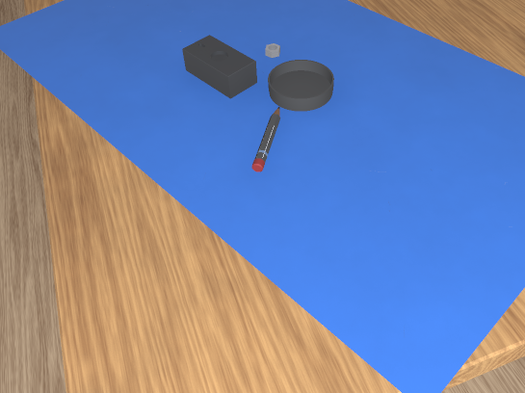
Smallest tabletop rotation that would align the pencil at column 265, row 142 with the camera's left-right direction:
76°
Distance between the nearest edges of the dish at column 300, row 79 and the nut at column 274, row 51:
3.7 cm
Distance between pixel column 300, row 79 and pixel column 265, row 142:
11.3 cm
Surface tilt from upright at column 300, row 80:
90°
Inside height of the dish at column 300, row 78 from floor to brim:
1.3 cm
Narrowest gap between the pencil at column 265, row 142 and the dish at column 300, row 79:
0.5 cm
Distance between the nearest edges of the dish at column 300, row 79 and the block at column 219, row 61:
1.6 cm
